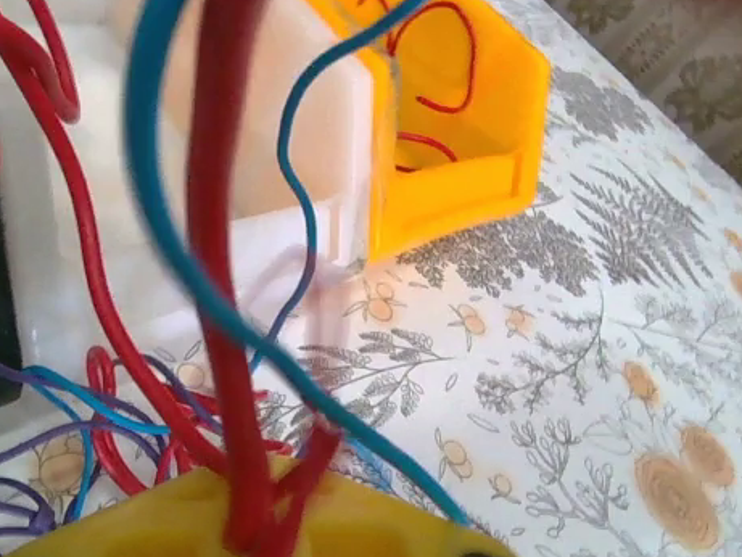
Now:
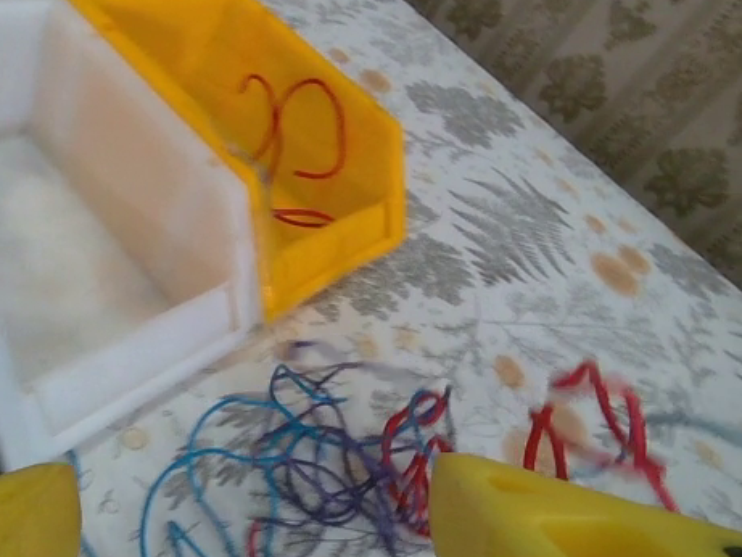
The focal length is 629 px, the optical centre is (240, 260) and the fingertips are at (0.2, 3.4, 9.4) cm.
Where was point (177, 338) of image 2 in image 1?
[265, 251]
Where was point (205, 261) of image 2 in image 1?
[307, 170]
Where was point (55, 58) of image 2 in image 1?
out of view
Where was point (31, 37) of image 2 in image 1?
out of view
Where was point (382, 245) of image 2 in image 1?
[506, 204]
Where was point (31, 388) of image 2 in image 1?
[73, 262]
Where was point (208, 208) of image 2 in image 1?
[323, 100]
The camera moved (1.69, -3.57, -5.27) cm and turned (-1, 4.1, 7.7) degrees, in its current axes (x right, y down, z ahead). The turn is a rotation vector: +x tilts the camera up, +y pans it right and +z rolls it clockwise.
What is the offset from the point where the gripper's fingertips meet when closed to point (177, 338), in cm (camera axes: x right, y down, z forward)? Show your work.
Match in image 1: (265, 251)
Lens distortion: small
Corrected for the turn = (265, 251) rotated by (1, -4.1, -7.7) degrees = (218, 240)
Disparity in y = 240 - 338 = -98 px
Pixels from centre = 240 - 260 = -20 px
Depth = (focal length * move down - pixels from centre * move ahead) / disparity = (629 * (-3.57) - (-20) * (-5.27)) / (-98) = (-2245.53 - 105.4) / (-98) = -2350.93 / (-98) = 24.0 cm
Right of the camera = (x - centre x) * depth / focal length = (177 - 240) * 24.0 / 629 = -2.4 cm
Down from the camera = (y - centre y) * depth / focal length = (338 - 260) * 24.0 / 629 = 3.0 cm
From the fingertips = (right, down, depth) - fingertips = (-2.4, 3.0, 24.0) - (0.2, 3.4, 9.4) = (-2.6, -0.4, 14.6) cm
Between the fingers? no
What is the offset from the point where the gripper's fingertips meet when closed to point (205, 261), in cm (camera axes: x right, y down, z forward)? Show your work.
Match in image 1: (307, 170)
Lens distortion: small
Corrected for the turn = (307, 170) rotated by (1, -4.1, -7.7) degrees = (249, 154)
Disparity in y = 154 - 261 = -107 px
Pixels from centre = 154 - 260 = -106 px
Depth = (focal length * move down - pixels from centre * move ahead) / disparity = (629 * (-3.57) - (-106) * (-5.27)) / (-107) = (-2245.53 - 558.62) / (-107) = -2804.15 / (-107) = 26.2 cm
Right of the camera = (x - centre x) * depth / focal length = (205 - 240) * 26.2 / 629 = -1.5 cm
Down from the camera = (y - centre y) * depth / focal length = (261 - 260) * 26.2 / 629 = 0.0 cm
From the fingertips = (right, down, depth) - fingertips = (-1.5, 0.0, 26.2) - (0.2, 3.4, 9.4) = (-1.7, -3.4, 16.8) cm
Between the fingers? no
